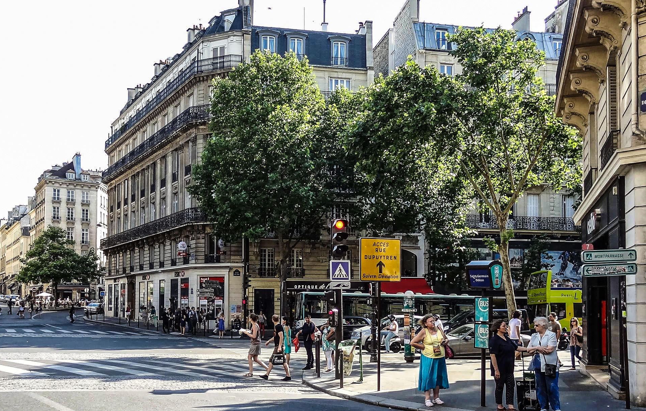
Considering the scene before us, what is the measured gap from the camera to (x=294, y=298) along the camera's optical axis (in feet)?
150

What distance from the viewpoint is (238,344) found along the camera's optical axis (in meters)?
31.9

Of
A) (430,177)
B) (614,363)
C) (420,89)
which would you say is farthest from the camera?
(430,177)

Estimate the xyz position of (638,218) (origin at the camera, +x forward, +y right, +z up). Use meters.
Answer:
(11.75, 5.27, -0.22)

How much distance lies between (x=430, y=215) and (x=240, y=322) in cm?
1263

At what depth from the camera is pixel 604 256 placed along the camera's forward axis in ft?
36.6

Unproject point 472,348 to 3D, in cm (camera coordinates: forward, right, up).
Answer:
(2490, 526, -504)

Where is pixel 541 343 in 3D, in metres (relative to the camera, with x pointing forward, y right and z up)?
(10.89, 3.38, -2.13)

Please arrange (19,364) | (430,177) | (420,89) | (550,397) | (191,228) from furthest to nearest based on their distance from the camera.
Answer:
1. (191,228)
2. (430,177)
3. (420,89)
4. (19,364)
5. (550,397)

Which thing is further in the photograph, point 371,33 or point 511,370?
point 371,33

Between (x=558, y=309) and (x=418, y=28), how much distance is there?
875 inches

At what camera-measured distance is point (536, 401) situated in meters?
11.5

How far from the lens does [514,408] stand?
1127 centimetres

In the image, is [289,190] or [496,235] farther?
[496,235]

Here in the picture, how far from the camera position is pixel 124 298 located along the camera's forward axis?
63.5 meters

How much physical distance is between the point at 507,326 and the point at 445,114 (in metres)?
13.8

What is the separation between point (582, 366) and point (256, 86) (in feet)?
81.0

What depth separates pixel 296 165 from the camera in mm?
37608

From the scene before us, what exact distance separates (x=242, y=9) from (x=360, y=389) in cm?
4149

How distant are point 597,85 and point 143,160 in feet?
157

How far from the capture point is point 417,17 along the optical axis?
5041cm

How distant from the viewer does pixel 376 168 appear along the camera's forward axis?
26.8 m

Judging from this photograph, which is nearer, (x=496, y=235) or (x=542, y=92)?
(x=542, y=92)
